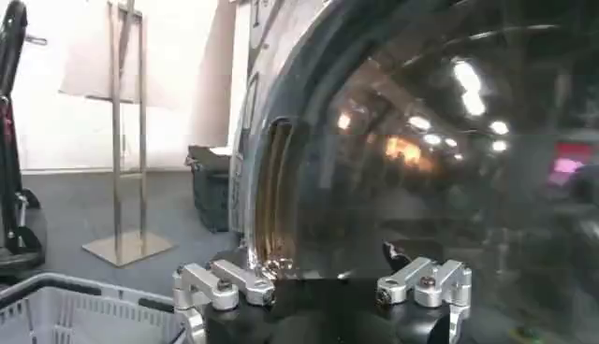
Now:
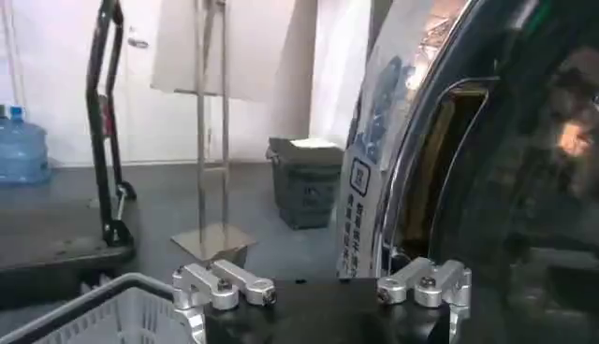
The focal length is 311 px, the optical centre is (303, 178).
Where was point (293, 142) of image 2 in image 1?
[212, 150]
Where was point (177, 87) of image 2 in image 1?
[89, 93]
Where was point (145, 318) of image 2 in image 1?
[60, 315]
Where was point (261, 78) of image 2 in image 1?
[180, 89]
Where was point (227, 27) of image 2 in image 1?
[145, 38]
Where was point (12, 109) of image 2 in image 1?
out of view
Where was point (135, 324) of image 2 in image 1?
[48, 322]
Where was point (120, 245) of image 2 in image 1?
[26, 251]
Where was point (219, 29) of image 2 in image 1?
[136, 39]
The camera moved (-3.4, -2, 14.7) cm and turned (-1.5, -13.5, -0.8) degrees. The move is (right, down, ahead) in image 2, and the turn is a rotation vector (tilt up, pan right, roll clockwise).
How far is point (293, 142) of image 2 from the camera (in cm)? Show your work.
Match in image 1: (212, 150)
Lens distortion: small
Corrected for the turn = (212, 150) rotated by (1.5, 13.5, 0.8) degrees = (288, 142)
Shift in x = 288 - 293 = -5 px, too small to triangulate
Depth ≈ 163.4 cm
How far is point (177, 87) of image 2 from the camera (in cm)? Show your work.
Match in image 1: (89, 93)
Lens distortion: small
Corrected for the turn = (89, 93) rotated by (1.5, 13.5, 0.8) degrees = (183, 93)
Shift in x = 183 - 177 = 6 px, too small to triangulate
Depth ≈ 122.1 cm
